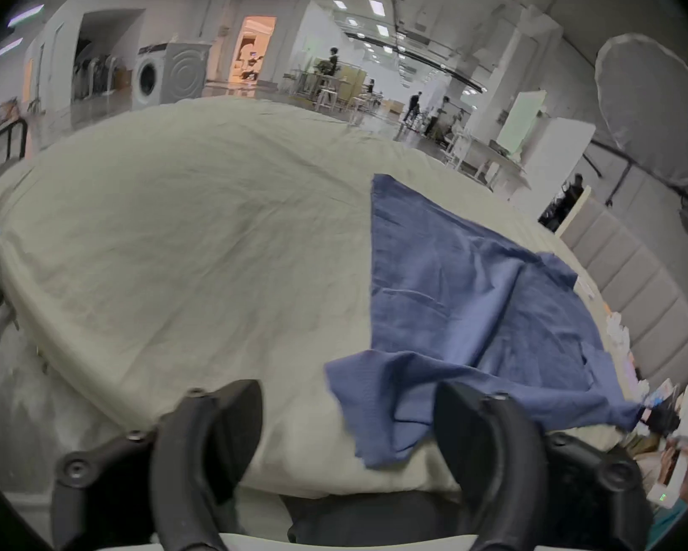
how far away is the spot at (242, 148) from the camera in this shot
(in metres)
0.365m

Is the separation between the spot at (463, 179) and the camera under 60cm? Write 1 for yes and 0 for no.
0

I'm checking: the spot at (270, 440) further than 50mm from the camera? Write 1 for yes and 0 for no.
1

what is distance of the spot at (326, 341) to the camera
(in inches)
6.6in

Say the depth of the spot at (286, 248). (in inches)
8.7in

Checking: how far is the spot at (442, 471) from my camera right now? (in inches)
4.6in

